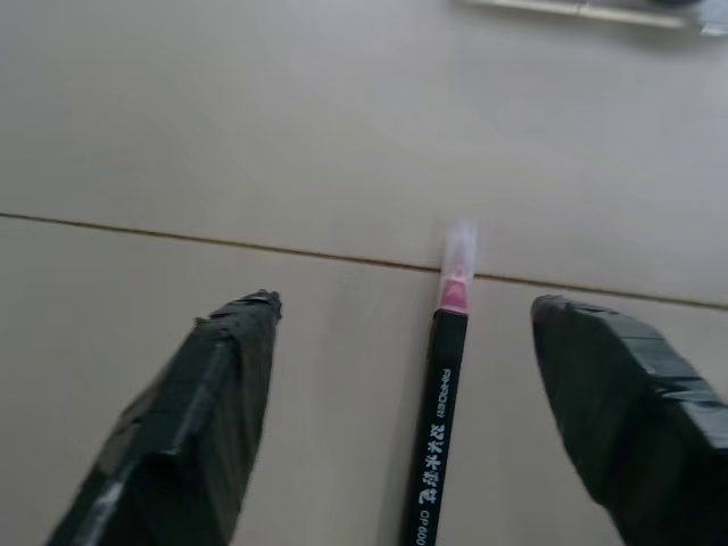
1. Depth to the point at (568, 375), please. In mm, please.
Roughly 84 mm.
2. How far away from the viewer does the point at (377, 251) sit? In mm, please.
About 185 mm from the camera.
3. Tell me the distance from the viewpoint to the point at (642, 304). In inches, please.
The depth is 7.3 in.
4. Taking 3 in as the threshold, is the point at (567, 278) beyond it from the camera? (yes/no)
Yes.
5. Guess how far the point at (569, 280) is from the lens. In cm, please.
Looks like 18.5 cm.
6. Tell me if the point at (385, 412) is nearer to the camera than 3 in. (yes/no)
No.
